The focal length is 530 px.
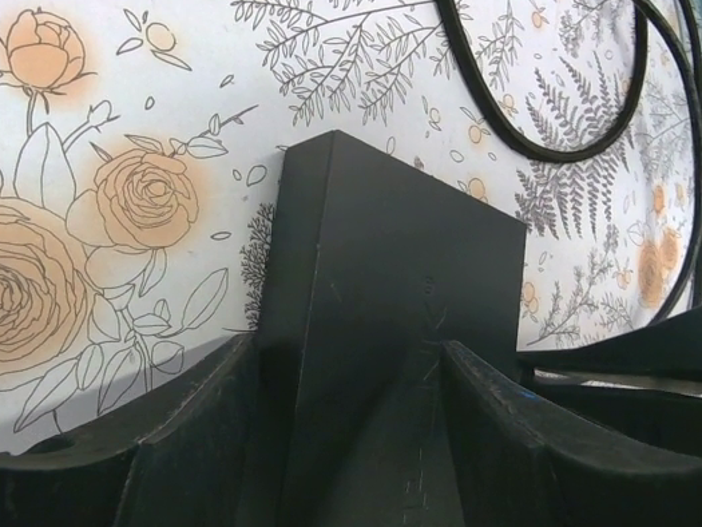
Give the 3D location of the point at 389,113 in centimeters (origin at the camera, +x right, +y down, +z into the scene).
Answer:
(1.4, -5.6, 19.8)

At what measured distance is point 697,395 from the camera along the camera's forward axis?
159 mm

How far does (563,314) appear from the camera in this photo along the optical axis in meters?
0.273

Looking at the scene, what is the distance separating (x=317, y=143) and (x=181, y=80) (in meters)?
0.041

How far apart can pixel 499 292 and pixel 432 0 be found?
0.123 meters

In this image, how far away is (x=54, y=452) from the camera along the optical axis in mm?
68

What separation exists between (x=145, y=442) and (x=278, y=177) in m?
0.105

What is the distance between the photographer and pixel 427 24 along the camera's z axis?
21.5 cm

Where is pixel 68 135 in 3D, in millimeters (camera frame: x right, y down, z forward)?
(-68, -31, 127)

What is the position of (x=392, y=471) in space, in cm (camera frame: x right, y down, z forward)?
(1.2, 6.1, 15.1)

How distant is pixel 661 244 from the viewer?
1.202ft

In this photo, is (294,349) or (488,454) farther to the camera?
(294,349)

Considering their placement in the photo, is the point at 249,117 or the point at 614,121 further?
the point at 614,121

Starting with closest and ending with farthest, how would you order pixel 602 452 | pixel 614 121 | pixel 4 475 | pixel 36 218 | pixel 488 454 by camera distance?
1. pixel 4 475
2. pixel 602 452
3. pixel 488 454
4. pixel 36 218
5. pixel 614 121

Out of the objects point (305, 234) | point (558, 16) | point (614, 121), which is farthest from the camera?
point (614, 121)

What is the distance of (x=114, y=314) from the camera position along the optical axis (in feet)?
0.428

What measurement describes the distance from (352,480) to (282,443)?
0.081 ft

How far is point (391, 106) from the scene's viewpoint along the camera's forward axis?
0.199 meters

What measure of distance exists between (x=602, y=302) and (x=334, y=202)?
0.224m

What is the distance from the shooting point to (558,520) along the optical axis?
0.064 m

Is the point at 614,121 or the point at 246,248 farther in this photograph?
the point at 614,121

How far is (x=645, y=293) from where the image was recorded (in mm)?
343

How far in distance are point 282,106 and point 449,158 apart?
0.268 ft
